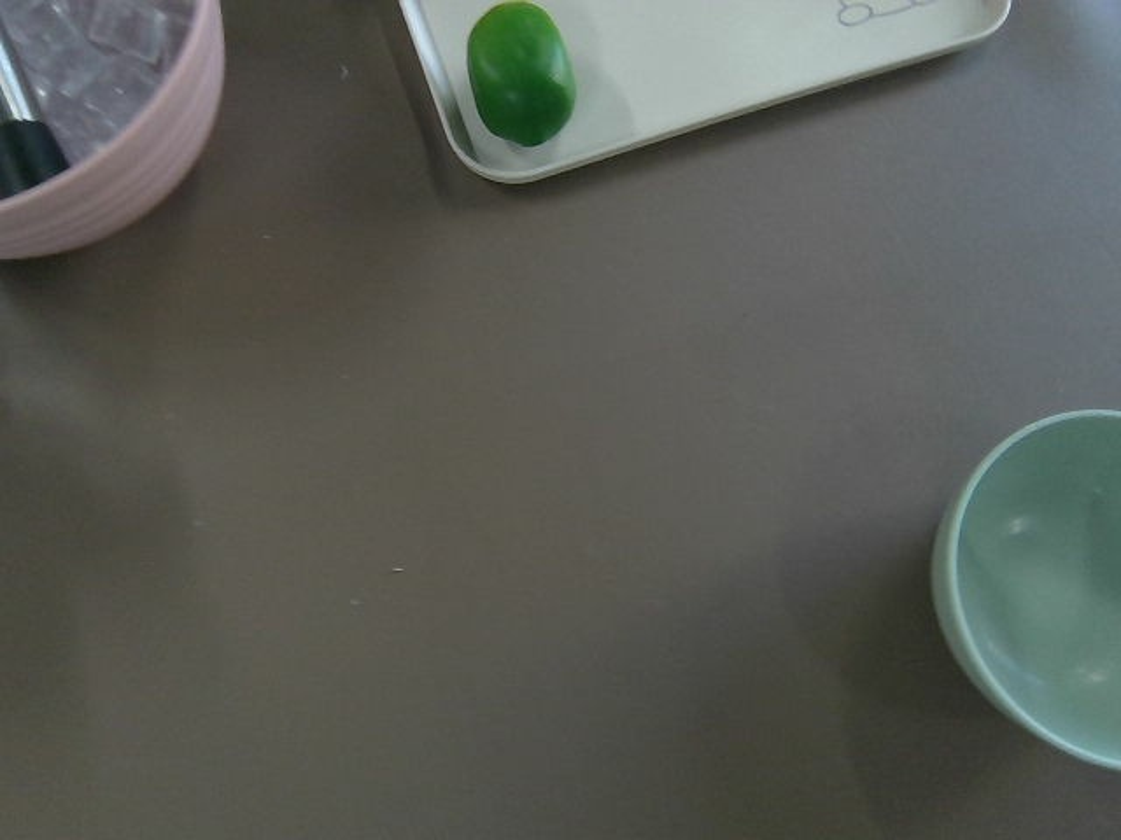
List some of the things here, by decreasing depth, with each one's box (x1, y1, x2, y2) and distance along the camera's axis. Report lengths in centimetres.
1. white tray: [399, 0, 1012, 182]; 41.6 cm
2. light green bowl: [932, 410, 1121, 770]; 36.1 cm
3. pink bowl: [0, 0, 224, 259]; 31.0 cm
4. metal scoop black handle: [0, 19, 68, 198]; 30.9 cm

